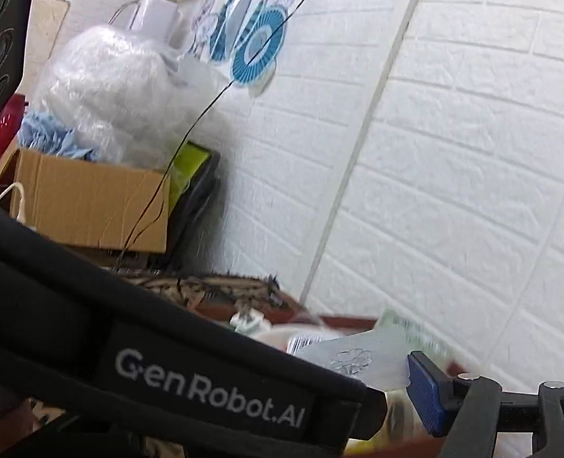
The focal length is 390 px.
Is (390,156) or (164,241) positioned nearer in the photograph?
(390,156)

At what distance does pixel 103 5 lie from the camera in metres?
1.44

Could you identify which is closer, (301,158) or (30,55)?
(301,158)

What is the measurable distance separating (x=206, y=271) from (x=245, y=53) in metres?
0.56

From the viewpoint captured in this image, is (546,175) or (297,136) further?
(297,136)

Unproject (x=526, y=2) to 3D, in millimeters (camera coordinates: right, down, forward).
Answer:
(309, -317, 396)

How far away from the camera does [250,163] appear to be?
0.85 meters

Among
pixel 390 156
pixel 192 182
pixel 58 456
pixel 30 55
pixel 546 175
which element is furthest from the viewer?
pixel 30 55

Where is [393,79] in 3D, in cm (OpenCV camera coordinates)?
(16.5, -23.3, 56.6)

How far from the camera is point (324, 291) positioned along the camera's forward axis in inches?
24.69

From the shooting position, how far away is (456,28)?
48.2 centimetres

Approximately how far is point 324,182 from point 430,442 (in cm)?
46.7

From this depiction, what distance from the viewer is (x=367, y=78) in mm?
603

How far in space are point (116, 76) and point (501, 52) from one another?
0.67 m

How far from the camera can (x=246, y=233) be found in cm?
82.6

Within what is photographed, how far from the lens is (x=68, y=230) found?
64.8 centimetres

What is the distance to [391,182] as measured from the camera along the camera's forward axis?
549mm

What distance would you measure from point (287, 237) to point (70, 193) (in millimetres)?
413

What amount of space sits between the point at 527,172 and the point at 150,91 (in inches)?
26.83

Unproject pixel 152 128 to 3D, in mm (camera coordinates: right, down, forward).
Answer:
(-273, -210, 782)

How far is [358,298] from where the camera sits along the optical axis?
570mm

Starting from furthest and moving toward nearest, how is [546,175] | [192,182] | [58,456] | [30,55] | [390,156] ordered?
[30,55]
[192,182]
[390,156]
[546,175]
[58,456]

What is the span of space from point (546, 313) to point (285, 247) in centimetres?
46.2
